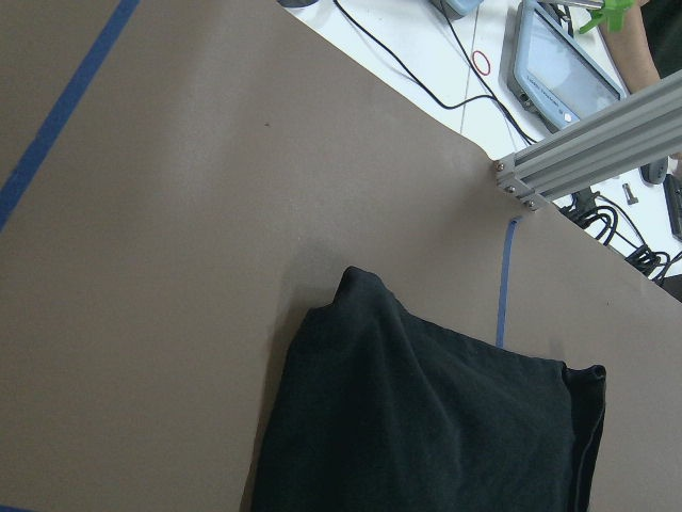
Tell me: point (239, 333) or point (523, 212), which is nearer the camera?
point (239, 333)
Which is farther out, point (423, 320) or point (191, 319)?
point (423, 320)
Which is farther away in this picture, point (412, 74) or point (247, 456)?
point (412, 74)
